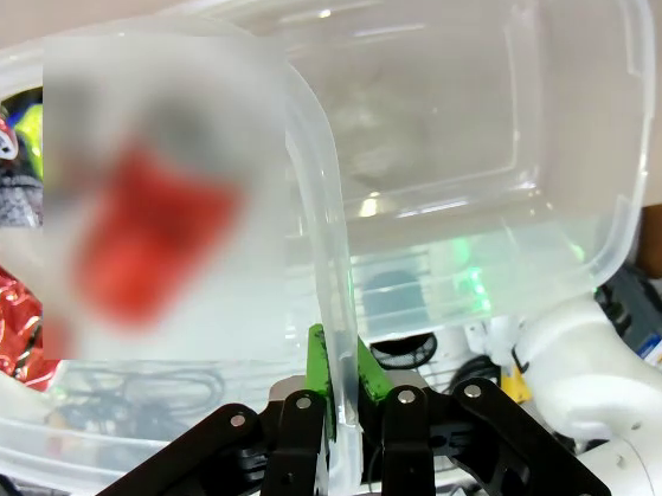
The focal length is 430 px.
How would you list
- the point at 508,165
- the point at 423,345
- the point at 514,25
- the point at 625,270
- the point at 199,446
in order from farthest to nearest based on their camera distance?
1. the point at 625,270
2. the point at 423,345
3. the point at 508,165
4. the point at 514,25
5. the point at 199,446

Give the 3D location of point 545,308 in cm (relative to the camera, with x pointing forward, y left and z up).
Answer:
(38.8, -21.2, -5.9)

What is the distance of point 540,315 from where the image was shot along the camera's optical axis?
1.274ft

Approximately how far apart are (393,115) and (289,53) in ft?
0.269

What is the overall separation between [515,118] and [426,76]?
76mm

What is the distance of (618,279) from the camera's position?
4.665 feet

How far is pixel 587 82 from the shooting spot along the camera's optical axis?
26.6 cm

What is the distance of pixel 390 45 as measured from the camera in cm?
25.8

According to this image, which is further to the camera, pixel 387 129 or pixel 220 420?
pixel 387 129

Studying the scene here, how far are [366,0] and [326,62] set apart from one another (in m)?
0.049

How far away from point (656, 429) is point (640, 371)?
59mm

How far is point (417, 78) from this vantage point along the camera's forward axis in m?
0.271

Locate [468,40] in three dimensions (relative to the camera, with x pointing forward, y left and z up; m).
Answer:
(0.255, -0.092, 0.139)

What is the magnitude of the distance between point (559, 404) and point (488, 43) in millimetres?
310

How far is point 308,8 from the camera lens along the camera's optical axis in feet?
0.796

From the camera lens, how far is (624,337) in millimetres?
1299

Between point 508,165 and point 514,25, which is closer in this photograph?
point 514,25

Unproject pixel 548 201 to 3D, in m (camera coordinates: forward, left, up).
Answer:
(0.323, -0.179, 0.038)

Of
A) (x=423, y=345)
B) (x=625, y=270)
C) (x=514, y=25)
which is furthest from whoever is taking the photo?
(x=625, y=270)

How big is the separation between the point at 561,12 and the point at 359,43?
14.9cm

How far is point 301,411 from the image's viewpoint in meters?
0.103

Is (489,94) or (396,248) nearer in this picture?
(489,94)

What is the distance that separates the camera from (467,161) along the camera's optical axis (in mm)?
305
